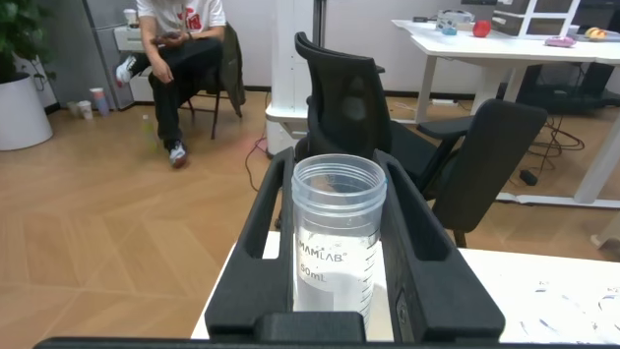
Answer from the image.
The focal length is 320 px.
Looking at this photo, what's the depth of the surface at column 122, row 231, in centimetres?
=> 134.6 centimetres
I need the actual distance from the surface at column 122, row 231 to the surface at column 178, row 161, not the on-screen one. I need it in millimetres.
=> 532 millimetres
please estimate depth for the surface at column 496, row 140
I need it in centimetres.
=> 70.1 centimetres
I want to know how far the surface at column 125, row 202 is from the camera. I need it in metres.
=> 1.526 metres
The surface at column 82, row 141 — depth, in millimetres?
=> 2079 millimetres
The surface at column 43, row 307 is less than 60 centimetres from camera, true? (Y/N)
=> N
